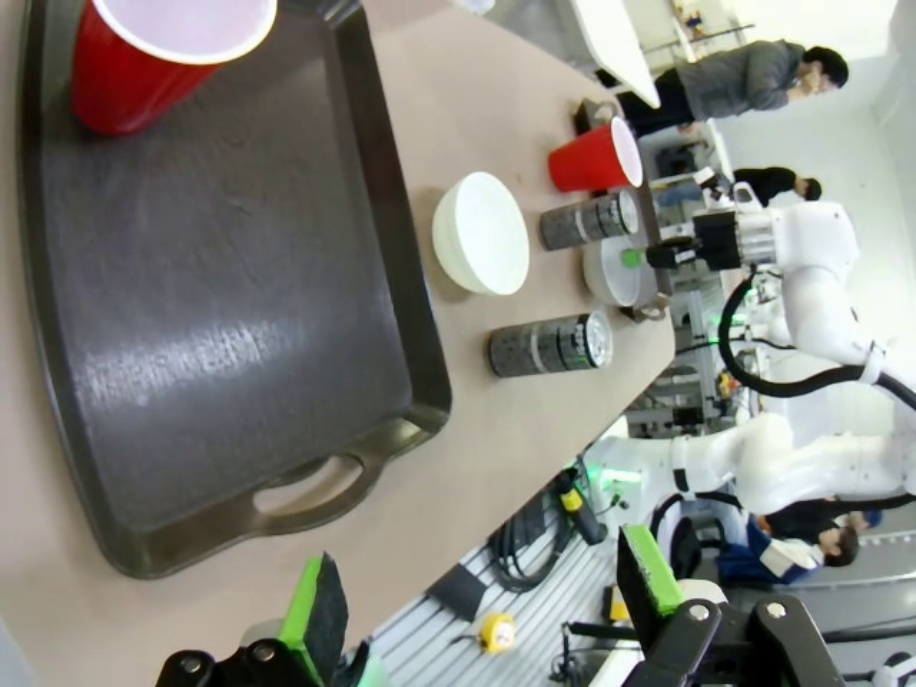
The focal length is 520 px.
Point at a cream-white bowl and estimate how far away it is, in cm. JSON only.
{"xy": [483, 234], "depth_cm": 43.8}
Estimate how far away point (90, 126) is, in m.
0.22
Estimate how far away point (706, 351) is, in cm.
225.4
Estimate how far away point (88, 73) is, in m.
0.17
